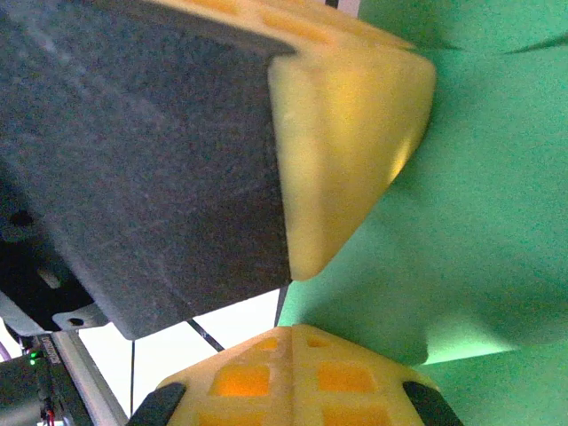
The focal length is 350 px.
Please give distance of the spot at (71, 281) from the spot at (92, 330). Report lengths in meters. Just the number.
0.211
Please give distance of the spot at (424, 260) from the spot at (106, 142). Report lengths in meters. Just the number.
0.060
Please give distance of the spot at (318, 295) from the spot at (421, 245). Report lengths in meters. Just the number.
0.031
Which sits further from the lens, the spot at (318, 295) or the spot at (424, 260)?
spot at (318, 295)
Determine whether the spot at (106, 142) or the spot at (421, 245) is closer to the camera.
spot at (106, 142)
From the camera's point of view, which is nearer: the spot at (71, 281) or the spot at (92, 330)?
spot at (71, 281)
